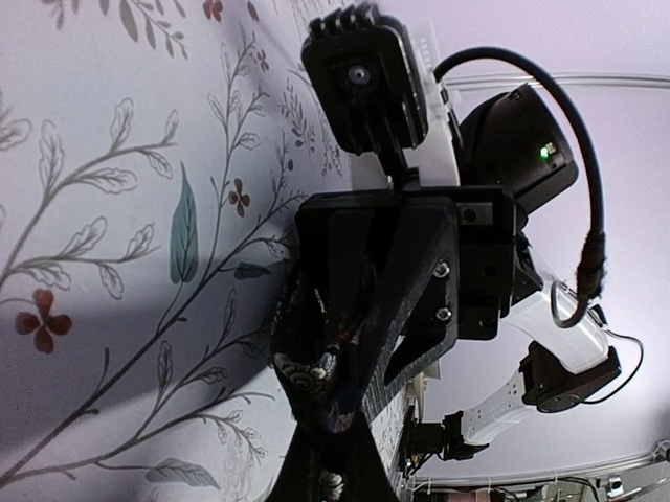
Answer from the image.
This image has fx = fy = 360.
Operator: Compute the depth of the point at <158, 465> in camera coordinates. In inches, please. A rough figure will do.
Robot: 3 in
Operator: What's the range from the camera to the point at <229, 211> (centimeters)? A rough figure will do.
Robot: 12 cm
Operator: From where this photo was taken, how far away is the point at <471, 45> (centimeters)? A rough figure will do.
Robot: 66 cm
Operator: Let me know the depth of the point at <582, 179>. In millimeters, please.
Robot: 720 mm
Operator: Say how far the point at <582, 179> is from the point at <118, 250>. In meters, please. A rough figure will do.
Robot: 0.94 m
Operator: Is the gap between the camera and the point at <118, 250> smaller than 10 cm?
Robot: yes
